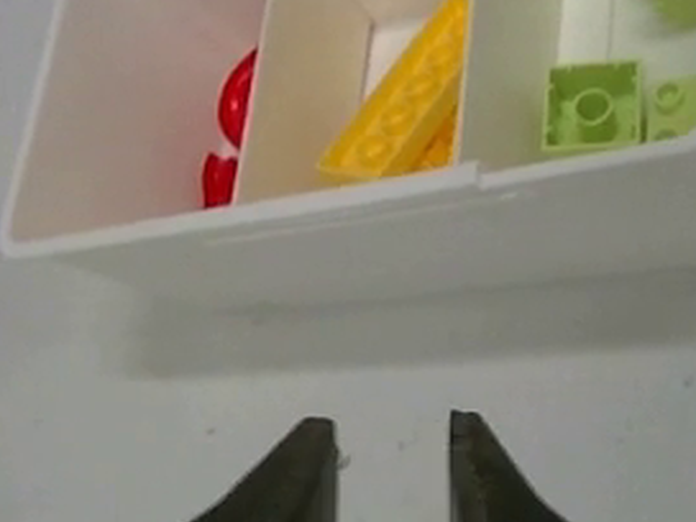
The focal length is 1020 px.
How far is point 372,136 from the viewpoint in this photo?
0.364 m

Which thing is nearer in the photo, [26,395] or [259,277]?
[259,277]

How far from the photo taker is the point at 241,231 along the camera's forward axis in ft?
1.032

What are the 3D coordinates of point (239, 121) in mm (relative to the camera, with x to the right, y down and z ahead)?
(-45, -58, 434)

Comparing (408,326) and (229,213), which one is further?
(408,326)

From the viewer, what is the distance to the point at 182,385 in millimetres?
431

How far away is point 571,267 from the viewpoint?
0.323 meters

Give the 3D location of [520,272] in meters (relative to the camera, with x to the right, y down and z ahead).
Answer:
(0.057, 0.004, 0.333)

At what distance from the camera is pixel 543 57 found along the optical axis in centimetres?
35.6

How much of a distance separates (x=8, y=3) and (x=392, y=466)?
0.424 metres

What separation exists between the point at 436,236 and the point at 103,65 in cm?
18.1

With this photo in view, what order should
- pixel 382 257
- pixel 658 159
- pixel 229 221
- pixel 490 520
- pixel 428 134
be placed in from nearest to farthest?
pixel 490 520 < pixel 658 159 < pixel 229 221 < pixel 382 257 < pixel 428 134

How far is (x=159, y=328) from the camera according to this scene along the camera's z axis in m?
0.451

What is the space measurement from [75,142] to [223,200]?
0.066 meters

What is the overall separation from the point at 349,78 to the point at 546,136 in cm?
10.7

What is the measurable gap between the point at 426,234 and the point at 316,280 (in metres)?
0.074

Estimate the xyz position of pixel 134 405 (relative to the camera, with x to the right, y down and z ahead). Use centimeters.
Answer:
(-9.2, 6.3, 44.3)

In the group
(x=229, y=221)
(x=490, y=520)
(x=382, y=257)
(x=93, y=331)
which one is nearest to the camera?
(x=490, y=520)

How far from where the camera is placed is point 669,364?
30.8 cm

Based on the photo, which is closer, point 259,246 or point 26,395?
point 259,246

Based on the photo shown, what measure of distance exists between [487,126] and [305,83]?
0.310 ft

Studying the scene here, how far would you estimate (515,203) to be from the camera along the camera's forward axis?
270 mm

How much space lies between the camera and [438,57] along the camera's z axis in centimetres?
38.1
